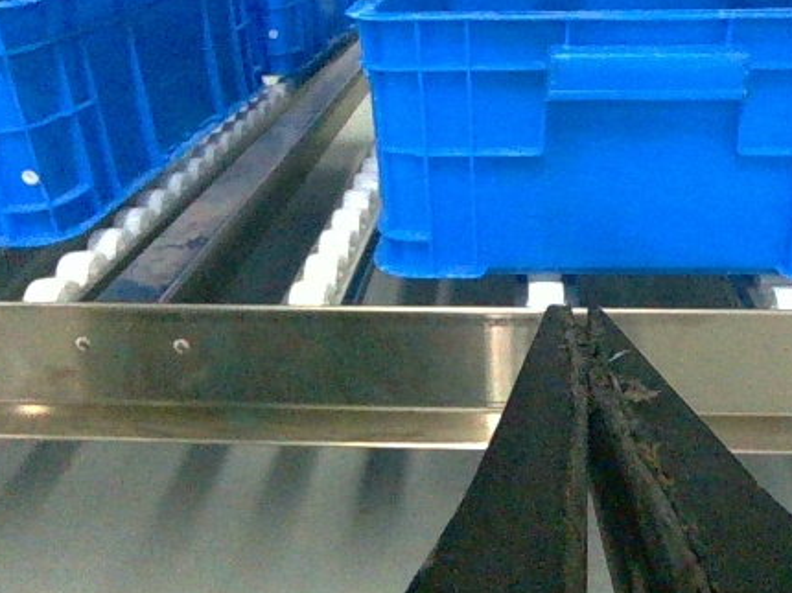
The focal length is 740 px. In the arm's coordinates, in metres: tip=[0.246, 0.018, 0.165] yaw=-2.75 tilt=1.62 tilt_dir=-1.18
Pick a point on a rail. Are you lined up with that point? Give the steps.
Rail: pixel (166, 360)
Where the gripper would land if it went straight down: (557, 367)
Offset right in the picture ≈ -0.189 m
Offset up in the picture ≈ 0.245 m
Picture right, in the arm's axes = (cos(yaw), sin(yaw)) = (cos(-2.75), sin(-2.75)) = (-0.924, -0.382)
Picture up, in the arm's axes = (-sin(yaw), cos(yaw)) = (0.382, -0.924)
Move = offset right × picture right + offset up × picture up = -0.189 × (-0.924, -0.382) + 0.245 × (0.382, -0.924) = (0.268, -0.154) m
Goal = tip + move = (0.246, 0.018) + (0.268, -0.154) = (0.514, -0.136) m
Distance to move = √(0.268² + (-0.154)²) = 0.309 m
Lined up (within 0.02 m)? 0.309 ≥ 0.02, so no
